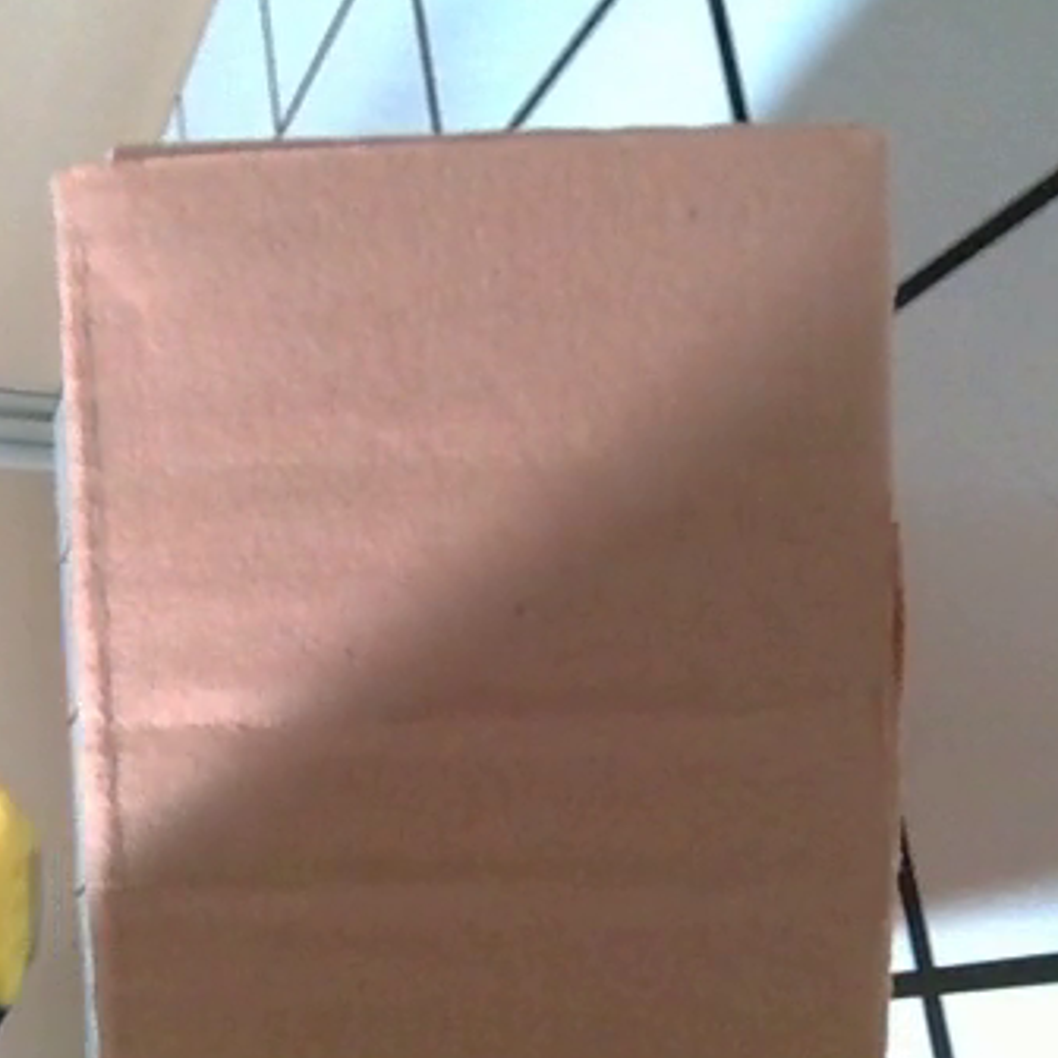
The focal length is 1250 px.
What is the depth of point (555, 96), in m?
0.271
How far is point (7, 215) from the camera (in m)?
0.651
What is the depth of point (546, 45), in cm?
27.4
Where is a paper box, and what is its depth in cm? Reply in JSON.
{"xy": [483, 735], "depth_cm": 6.0}
